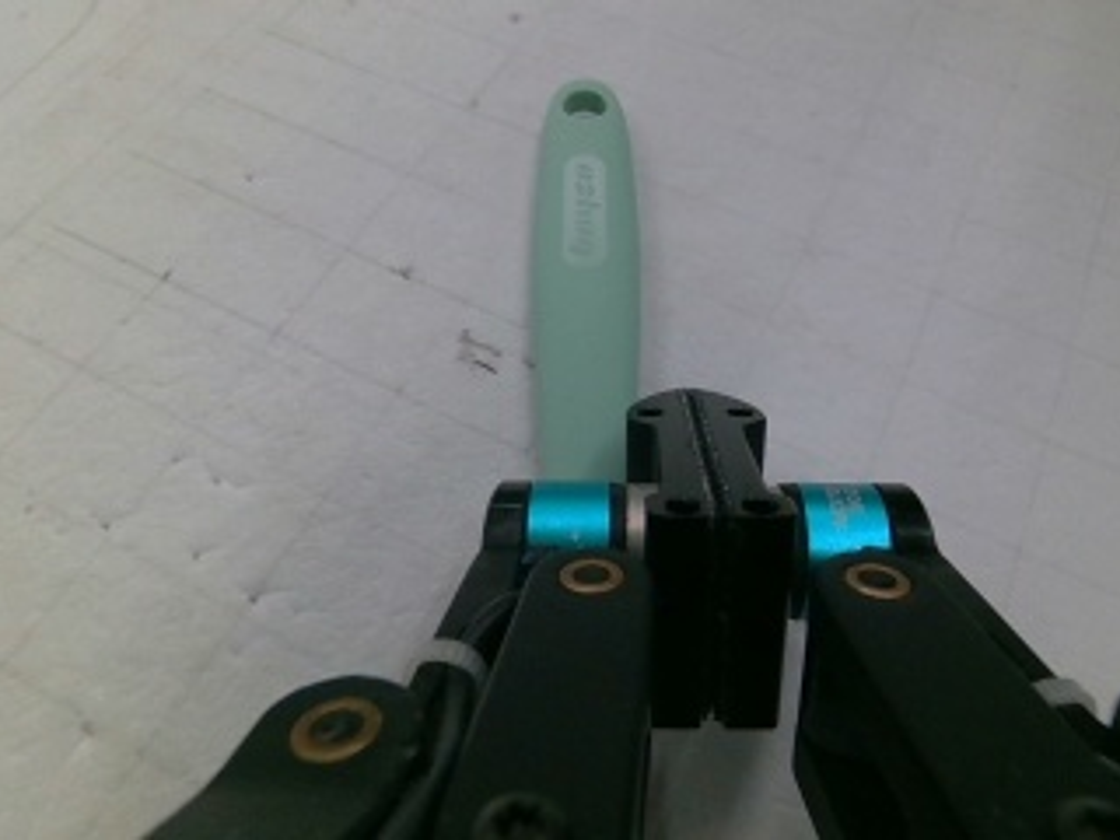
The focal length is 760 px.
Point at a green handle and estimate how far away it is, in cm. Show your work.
Pixel: (586, 278)
Edges: (533, 280), (638, 280)
Size in the image = 638 - 533 = 105 px
Physical size ≈ 1.8 cm
Depth = focal length × physical size / size in the image = 760 × 1.8 / 105 = 13.0 cm
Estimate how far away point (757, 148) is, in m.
0.15
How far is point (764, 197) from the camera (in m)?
0.14
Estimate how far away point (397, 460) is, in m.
0.12
